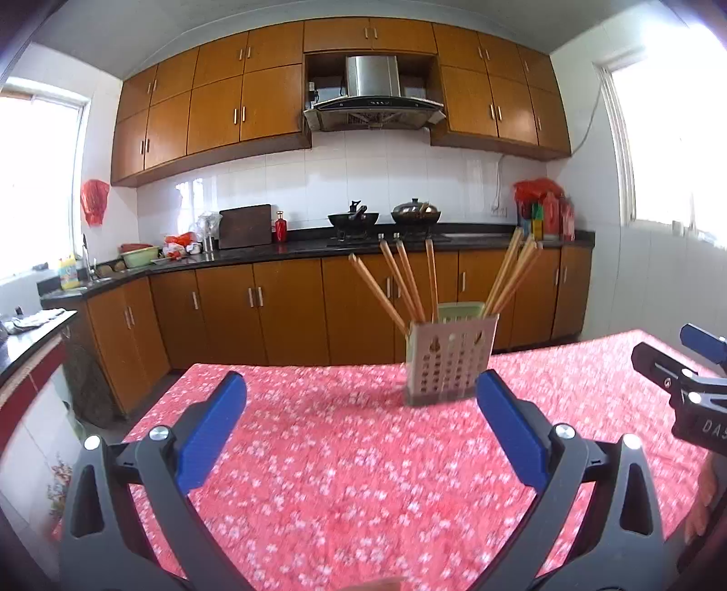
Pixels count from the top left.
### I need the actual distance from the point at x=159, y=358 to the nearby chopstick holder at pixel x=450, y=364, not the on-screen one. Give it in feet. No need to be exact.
The distance is about 6ft.

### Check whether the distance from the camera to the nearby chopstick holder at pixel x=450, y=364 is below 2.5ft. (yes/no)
yes

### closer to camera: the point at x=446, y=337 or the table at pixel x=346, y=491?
the table at pixel x=346, y=491

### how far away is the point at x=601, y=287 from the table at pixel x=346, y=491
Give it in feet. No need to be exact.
It's about 7ft.

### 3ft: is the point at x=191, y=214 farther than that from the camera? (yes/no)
yes

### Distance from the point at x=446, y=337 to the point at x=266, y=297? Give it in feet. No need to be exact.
Estimated: 4ft.

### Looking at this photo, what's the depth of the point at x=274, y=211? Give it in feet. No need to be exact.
It's about 6ft away.

